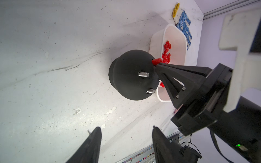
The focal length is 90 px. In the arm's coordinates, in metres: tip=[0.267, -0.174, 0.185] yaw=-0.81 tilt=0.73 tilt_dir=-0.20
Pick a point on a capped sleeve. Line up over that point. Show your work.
Capped sleeve: at (156, 61)
Where the gripper would land: (89, 97)
Gap right in the image ~ 0.103 m
Gap up in the image ~ 0.079 m
Image right, in the arm's axes = (cos(yaw), sin(yaw)) = (cos(-0.81), sin(-0.81)) = (0.689, -0.724)
Image up, in the arm's axes = (-sin(yaw), cos(yaw)) = (0.724, 0.689)
Move = gap right * image right + gap up * image up = 0.103 * (0.689, -0.724) + 0.079 * (0.724, 0.689) = (0.128, -0.020) m
New position = tip + move = (0.267, -0.174) + (0.128, -0.020) = (0.395, -0.194) m
Distance to move = sqrt(0.128**2 + (-0.020)**2) = 0.130 m
Lined up already (within 0.02 m)? 0.130 >= 0.02, so no
